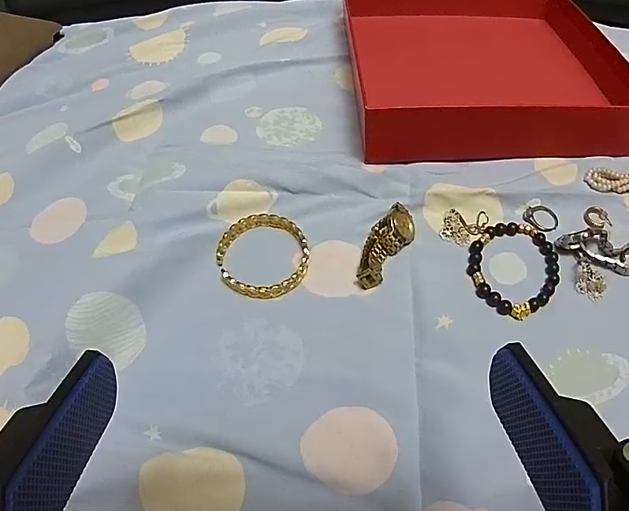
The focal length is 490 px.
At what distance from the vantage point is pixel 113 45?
485mm

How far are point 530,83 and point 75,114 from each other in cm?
42.8

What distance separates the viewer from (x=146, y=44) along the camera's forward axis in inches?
18.62

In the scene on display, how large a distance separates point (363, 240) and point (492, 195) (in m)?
0.093

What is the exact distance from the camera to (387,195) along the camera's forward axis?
319 mm

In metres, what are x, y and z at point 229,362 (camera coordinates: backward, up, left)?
(-0.256, -0.058, 0.045)

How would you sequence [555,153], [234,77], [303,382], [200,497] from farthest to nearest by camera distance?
[234,77]
[555,153]
[303,382]
[200,497]

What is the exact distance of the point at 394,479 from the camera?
21.2 cm

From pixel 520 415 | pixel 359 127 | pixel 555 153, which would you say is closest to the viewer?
pixel 520 415

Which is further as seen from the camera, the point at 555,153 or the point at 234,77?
the point at 234,77

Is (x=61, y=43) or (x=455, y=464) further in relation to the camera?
(x=61, y=43)

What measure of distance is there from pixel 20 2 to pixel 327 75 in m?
1.102

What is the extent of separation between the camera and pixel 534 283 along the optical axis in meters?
0.271

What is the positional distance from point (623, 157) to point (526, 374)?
0.321 m

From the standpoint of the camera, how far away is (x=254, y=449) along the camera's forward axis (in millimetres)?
226

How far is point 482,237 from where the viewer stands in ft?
0.956

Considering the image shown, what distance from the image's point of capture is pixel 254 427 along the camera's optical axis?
9.17 inches

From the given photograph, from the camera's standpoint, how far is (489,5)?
45.8 centimetres

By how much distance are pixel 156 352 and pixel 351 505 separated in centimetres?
13.3

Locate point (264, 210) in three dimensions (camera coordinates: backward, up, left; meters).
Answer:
(-0.318, 0.029, 0.033)

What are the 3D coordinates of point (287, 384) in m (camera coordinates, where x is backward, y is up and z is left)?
(-0.247, -0.067, 0.014)

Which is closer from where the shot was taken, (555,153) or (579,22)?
(555,153)

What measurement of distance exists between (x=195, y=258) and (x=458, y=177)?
0.603 feet
